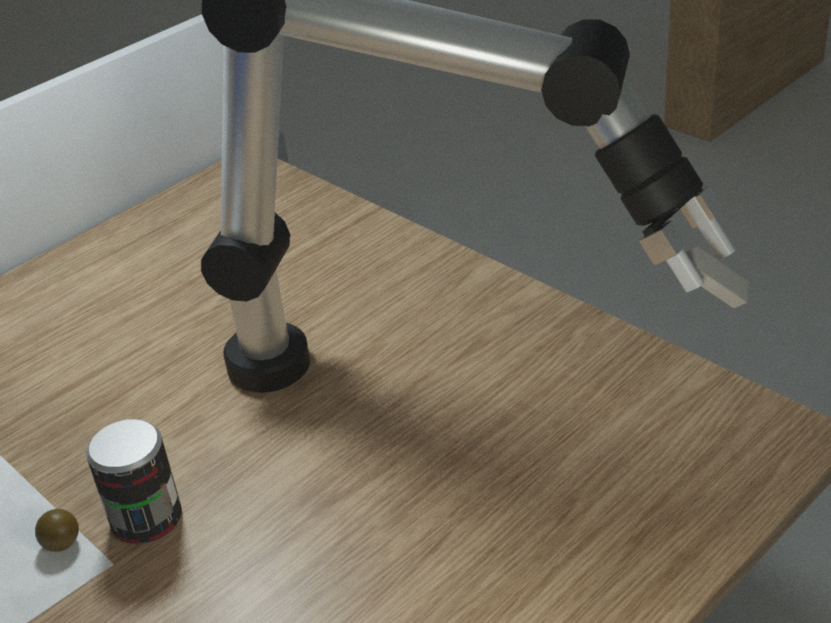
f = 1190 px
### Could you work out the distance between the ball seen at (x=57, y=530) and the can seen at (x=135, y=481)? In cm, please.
10.3 centimetres

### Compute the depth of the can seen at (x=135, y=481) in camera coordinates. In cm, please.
115.0 centimetres

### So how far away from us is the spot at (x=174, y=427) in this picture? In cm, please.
134.3 centimetres

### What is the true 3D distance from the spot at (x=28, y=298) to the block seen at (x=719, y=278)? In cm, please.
89.9 centimetres

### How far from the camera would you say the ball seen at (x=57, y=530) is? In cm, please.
117.9 centimetres

